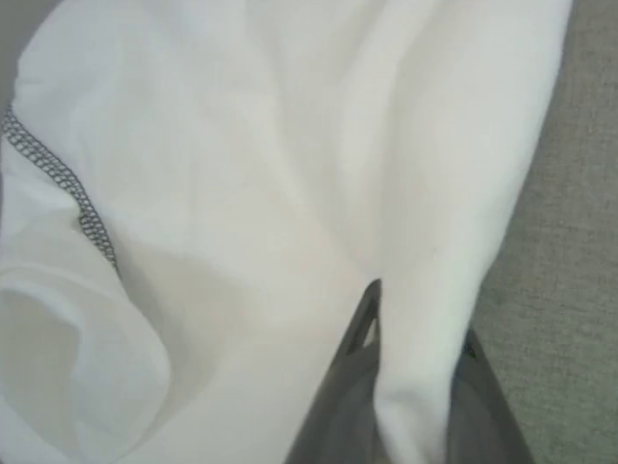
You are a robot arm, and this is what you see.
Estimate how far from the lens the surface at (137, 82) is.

~16.7 cm.

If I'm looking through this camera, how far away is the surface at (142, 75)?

~16.7 cm.

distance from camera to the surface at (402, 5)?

~12.4 cm.

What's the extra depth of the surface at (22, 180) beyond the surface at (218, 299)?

~2.7 cm.

